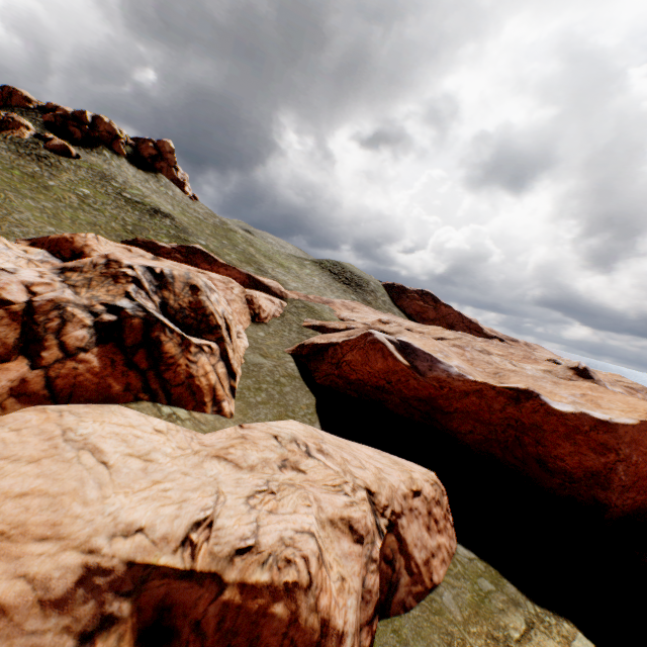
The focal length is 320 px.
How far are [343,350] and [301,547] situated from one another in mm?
17039

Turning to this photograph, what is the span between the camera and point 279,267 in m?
53.2

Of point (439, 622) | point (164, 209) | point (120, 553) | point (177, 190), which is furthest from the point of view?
point (177, 190)

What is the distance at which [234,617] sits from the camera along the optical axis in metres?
7.21

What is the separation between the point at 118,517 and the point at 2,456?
12.2 feet

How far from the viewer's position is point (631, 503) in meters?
22.5

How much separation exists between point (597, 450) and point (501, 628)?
43.5 ft

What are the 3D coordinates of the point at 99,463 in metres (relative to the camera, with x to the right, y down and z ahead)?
(-6.55, 4.09, 9.46)

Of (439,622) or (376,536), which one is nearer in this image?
(376,536)

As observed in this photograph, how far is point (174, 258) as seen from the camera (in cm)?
3453

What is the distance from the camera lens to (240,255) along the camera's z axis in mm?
48406

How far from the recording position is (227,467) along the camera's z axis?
11359 millimetres

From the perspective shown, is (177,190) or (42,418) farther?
(177,190)

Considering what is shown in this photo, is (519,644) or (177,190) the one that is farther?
(177,190)

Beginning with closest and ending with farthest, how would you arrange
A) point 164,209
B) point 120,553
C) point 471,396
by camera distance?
point 120,553, point 471,396, point 164,209

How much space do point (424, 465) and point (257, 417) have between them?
443 inches

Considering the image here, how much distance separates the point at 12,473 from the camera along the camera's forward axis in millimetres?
8383

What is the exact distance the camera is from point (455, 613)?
12.8 metres

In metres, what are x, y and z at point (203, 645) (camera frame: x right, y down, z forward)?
(-2.61, 7.03, 7.06)

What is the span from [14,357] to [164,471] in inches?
269

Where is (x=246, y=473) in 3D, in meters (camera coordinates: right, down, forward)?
(-2.70, 5.23, 11.27)

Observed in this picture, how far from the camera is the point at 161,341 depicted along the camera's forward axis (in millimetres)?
14883

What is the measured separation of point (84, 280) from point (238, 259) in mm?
32311
